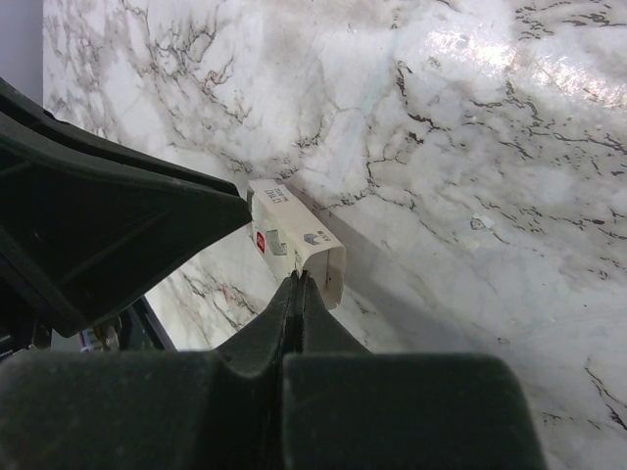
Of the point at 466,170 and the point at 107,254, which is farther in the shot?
the point at 107,254

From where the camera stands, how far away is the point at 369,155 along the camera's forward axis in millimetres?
151

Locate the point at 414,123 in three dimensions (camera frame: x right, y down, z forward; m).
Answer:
(0.035, -0.040, 0.136)

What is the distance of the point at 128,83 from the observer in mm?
307

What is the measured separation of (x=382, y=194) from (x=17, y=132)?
12.2 centimetres

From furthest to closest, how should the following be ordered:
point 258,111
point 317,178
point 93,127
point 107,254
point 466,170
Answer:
1. point 93,127
2. point 258,111
3. point 317,178
4. point 107,254
5. point 466,170

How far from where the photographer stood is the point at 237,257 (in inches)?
8.85

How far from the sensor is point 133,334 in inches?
14.48

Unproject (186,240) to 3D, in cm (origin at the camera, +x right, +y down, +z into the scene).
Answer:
(-5.5, 0.1, 16.4)

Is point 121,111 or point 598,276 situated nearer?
point 598,276

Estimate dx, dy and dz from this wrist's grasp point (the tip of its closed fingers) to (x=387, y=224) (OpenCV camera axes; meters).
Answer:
(0.034, -0.024, 0.000)

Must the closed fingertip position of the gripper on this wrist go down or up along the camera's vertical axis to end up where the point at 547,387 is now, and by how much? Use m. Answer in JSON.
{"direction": "down", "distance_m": 0.026}

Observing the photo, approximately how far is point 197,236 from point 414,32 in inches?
4.55

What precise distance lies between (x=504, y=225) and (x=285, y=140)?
10.7 centimetres

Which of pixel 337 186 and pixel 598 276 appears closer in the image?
pixel 598 276

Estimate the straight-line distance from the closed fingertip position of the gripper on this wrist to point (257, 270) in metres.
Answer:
0.069

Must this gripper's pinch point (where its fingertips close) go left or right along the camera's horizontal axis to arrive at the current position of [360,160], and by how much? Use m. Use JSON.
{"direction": "right", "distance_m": 0.024}

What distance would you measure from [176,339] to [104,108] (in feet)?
0.737

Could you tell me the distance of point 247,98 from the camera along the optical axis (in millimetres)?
201

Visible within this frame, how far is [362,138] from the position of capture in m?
0.152

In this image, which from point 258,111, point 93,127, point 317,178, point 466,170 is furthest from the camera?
point 93,127

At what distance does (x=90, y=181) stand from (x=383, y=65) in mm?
113

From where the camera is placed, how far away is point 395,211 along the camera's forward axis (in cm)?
14.6

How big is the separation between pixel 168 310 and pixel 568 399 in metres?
0.272

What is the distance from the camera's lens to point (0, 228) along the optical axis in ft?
0.378

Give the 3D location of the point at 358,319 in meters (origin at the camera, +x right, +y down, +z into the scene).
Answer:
(0.018, 0.035, 0.165)

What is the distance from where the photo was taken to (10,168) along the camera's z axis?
11.5 cm
